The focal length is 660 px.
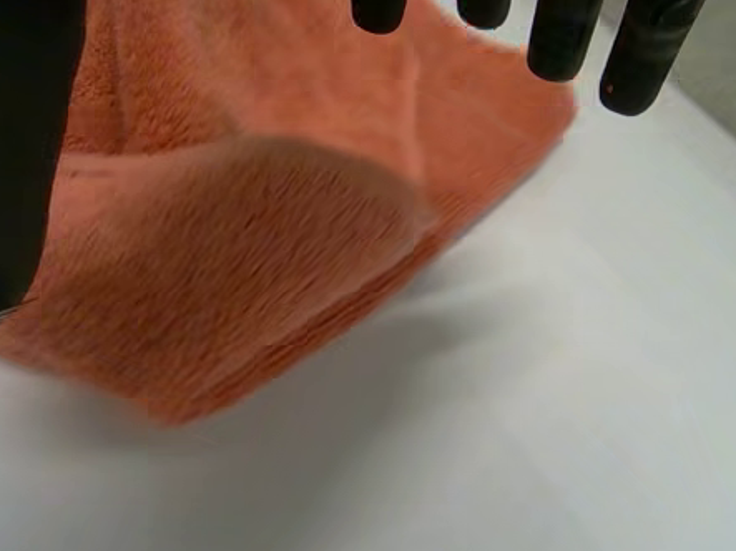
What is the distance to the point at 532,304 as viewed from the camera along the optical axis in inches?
10.33

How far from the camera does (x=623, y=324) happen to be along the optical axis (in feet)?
0.93

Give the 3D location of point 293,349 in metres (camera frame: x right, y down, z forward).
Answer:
(-0.022, 0.021, 0.190)

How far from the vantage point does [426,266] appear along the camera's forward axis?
0.807ft

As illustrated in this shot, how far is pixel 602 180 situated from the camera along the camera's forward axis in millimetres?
383

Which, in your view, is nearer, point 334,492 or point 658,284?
point 334,492

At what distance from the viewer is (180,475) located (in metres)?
0.15

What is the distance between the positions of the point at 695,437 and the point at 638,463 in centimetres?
4.1

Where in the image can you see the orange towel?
(246, 198)

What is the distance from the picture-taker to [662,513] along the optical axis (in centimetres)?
21.7

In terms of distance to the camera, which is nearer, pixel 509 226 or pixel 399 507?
pixel 399 507

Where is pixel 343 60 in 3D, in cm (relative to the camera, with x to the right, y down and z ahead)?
(-1.2, -10.7, 32.3)

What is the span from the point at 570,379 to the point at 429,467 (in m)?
0.08

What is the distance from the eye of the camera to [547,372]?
0.780 ft

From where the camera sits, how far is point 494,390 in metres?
0.22

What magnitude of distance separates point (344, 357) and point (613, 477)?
3.91 inches

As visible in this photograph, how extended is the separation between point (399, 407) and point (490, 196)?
139mm

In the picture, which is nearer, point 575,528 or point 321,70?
point 575,528
